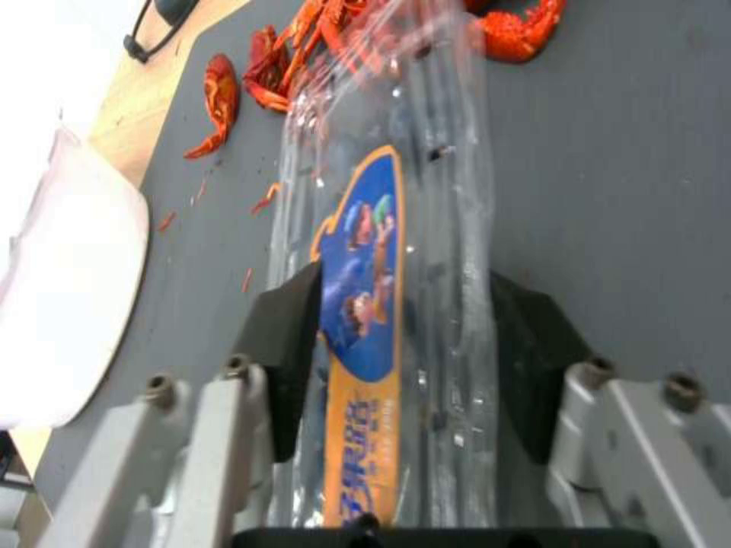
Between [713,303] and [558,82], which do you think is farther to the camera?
[558,82]

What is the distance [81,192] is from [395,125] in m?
0.27

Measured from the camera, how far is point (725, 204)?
11.1 cm

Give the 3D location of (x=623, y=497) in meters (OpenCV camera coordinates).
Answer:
(0.048, 0.031, 0.068)

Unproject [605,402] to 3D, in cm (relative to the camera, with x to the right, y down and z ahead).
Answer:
(4.9, 1.9, 7.5)

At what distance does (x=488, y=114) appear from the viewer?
0.17 metres

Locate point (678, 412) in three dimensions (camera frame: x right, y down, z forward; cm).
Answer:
(6.1, 2.0, 7.1)

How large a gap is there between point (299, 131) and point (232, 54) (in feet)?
0.60

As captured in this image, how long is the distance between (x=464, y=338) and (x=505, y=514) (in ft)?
0.15

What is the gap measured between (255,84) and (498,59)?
0.17 meters

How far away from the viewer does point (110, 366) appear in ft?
1.08

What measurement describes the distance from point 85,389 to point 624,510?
0.38 meters

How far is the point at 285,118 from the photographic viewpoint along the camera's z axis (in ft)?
0.89

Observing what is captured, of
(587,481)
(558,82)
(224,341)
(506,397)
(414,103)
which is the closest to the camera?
(587,481)

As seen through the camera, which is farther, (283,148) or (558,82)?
(283,148)

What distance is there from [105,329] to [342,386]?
10.84 inches

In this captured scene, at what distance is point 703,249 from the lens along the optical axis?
111 millimetres

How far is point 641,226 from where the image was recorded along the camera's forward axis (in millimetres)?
122

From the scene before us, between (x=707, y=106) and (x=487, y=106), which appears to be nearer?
(x=707, y=106)

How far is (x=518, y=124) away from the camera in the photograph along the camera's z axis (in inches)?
6.30

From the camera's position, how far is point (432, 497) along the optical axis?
13.1 centimetres

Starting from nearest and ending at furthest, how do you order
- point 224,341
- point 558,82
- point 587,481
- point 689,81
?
point 587,481, point 689,81, point 558,82, point 224,341

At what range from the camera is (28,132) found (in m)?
0.28
